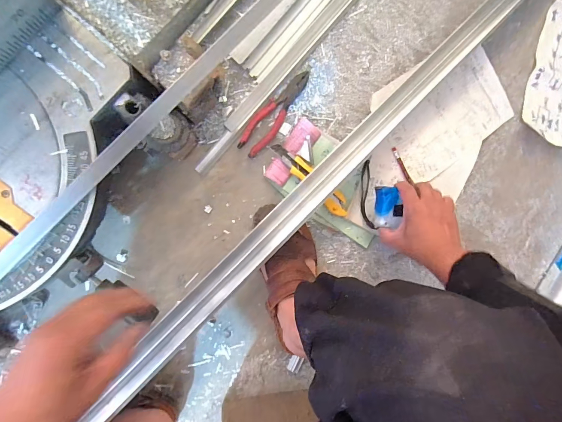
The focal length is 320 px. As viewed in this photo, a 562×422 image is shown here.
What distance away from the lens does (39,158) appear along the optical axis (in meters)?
0.389

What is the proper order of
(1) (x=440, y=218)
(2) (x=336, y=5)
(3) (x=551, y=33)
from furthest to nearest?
(3) (x=551, y=33), (2) (x=336, y=5), (1) (x=440, y=218)

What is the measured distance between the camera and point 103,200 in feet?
1.704

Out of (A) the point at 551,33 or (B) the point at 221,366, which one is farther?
(A) the point at 551,33

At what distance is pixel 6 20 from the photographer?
13.42 inches

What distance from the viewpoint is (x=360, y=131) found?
0.505 meters

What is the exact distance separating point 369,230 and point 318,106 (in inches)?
9.57

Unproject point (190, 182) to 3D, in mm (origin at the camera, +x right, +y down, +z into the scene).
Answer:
(-154, -48, 550)

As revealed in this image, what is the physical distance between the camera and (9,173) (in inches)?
15.11

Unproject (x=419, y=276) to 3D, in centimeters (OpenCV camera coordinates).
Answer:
(26.5, 12.5, 61.9)

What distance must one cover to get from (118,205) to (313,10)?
1.537 feet

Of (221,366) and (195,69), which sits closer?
(195,69)

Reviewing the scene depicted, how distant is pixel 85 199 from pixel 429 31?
64.3 cm

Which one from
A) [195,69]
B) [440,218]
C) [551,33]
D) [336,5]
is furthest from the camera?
[551,33]

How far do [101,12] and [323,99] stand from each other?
1.155 ft

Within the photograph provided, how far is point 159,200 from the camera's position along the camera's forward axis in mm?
547

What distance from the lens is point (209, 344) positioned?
565 mm

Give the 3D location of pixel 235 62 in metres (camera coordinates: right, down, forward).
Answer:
(-0.077, -0.250, 0.543)

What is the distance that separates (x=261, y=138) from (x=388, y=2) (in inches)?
13.47

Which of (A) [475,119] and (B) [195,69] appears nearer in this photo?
(B) [195,69]

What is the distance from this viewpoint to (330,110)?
58.3cm

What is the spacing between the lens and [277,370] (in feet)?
1.932

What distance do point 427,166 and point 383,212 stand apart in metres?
0.141
